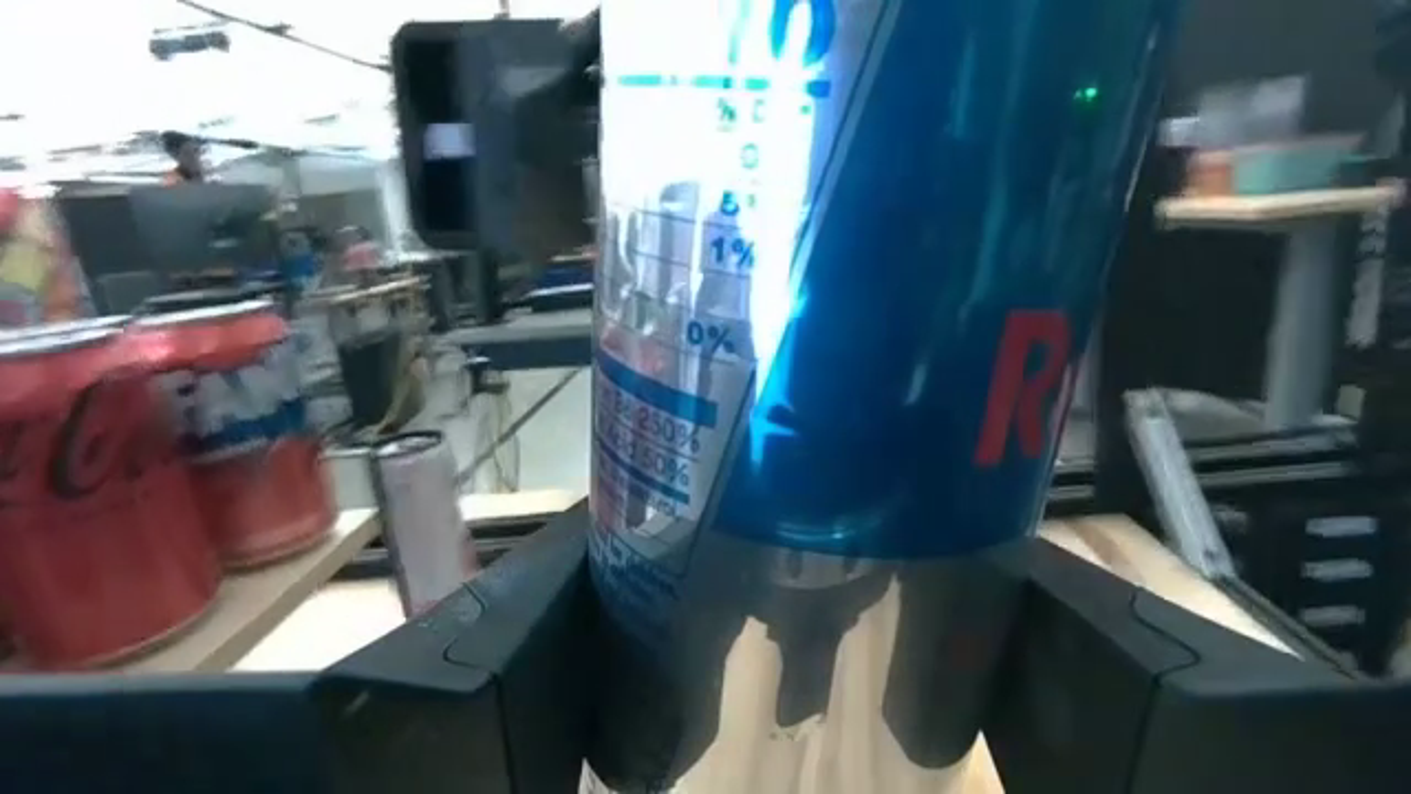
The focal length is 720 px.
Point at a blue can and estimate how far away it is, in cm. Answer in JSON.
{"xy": [874, 151], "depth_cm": 5.7}
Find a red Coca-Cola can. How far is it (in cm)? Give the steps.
Position in the image: (111, 570)
Opposite edges: (28, 337), (132, 651)
Size in pixels = √((132 − 28)² + (651 − 337)²) = 331 px
Physical size ≈ 12.1 cm
Distance from the camera = focal length × physical size ÷ size in pixels = 720 × 12.1 ÷ 331 = 26.3 cm
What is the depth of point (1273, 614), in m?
0.457
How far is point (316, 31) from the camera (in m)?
3.835
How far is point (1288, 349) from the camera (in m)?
1.913
